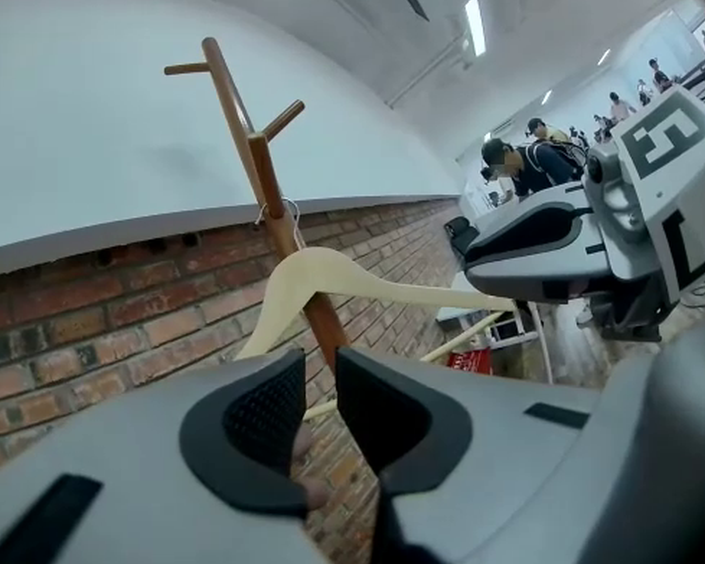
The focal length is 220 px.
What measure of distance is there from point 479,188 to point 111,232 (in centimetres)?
513.5

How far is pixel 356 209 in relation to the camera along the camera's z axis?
97.9 cm

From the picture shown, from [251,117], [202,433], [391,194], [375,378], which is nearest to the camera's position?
[202,433]

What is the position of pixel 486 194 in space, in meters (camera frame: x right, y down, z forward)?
(2.789, -1.676, 3.967)

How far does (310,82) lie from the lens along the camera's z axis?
890 millimetres

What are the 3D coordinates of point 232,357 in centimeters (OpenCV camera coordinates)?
(-24.9, 17.0, 41.9)

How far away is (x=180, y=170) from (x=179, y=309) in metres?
0.281

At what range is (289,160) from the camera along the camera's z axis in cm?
53.8

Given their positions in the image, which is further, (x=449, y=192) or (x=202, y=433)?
(x=449, y=192)

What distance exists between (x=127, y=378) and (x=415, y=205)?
186.5 centimetres

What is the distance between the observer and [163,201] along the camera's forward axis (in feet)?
0.865

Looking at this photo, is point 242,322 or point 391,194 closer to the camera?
point 242,322

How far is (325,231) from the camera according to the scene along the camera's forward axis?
763mm

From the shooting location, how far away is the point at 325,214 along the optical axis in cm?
79.6

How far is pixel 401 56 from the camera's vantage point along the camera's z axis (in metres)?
1.852

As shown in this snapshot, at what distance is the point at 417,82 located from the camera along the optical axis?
2.303m

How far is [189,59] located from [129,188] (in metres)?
0.572

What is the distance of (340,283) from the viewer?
22.2cm

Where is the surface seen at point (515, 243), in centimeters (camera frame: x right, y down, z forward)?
(12.9, -2.6, 15.5)

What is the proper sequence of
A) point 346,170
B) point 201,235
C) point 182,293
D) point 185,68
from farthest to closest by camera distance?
point 346,170, point 201,235, point 182,293, point 185,68

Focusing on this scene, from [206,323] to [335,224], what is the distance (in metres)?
0.582

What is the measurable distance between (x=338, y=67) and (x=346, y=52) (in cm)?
26.7

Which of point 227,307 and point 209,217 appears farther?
point 227,307
